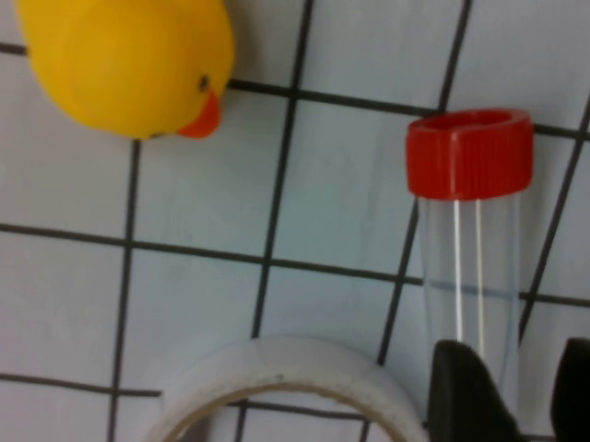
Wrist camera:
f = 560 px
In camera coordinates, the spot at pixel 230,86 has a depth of seventeen centimetres.
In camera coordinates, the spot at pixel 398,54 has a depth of seventeen centimetres.
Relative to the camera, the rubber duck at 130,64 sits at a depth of twelve centimetres.
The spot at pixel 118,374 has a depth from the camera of twenty centimetres.
